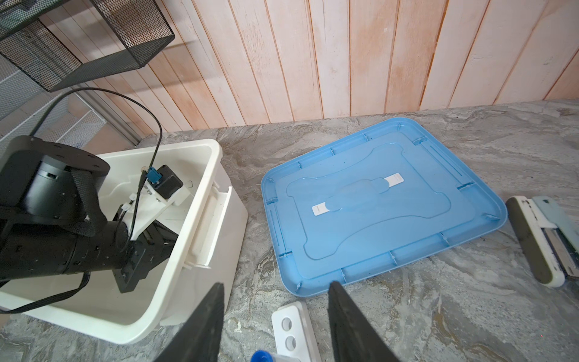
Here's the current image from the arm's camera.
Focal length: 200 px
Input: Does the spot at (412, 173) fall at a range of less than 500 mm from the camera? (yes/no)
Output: Yes
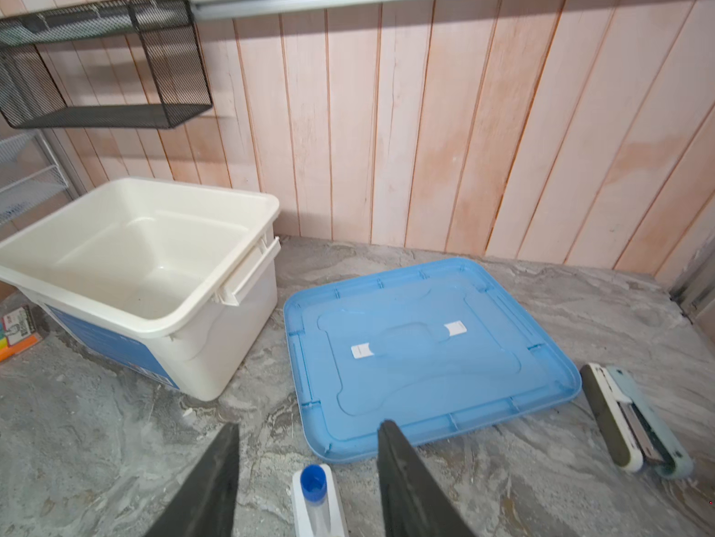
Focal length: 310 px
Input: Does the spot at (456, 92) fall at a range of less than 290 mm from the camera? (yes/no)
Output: No
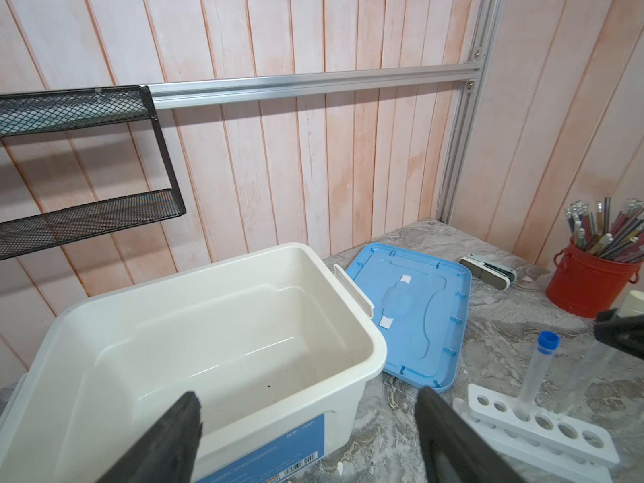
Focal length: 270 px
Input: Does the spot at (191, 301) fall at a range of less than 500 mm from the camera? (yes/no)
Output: Yes
